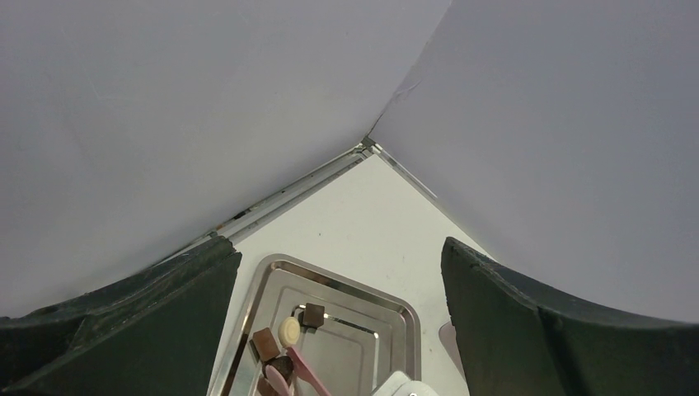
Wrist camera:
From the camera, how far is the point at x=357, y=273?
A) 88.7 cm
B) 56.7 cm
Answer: B
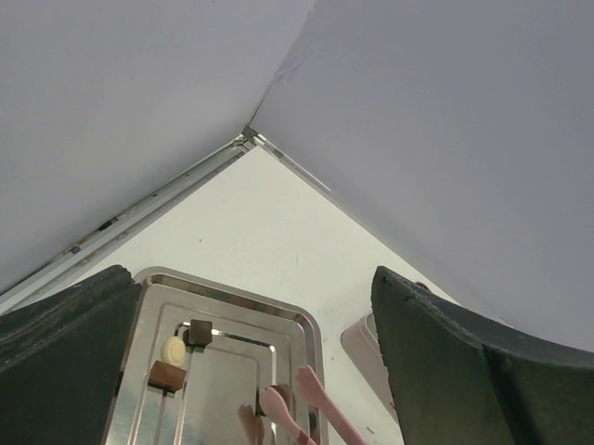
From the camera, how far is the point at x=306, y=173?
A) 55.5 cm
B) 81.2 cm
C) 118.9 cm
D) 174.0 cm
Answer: B
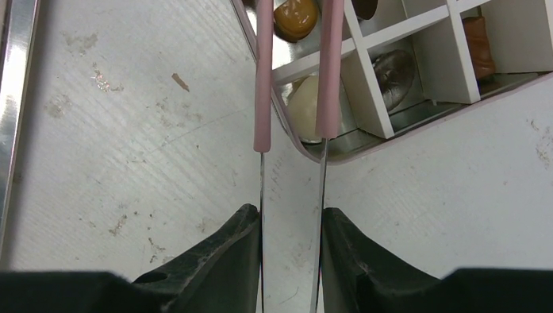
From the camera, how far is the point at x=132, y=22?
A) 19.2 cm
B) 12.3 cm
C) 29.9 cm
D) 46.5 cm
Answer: A
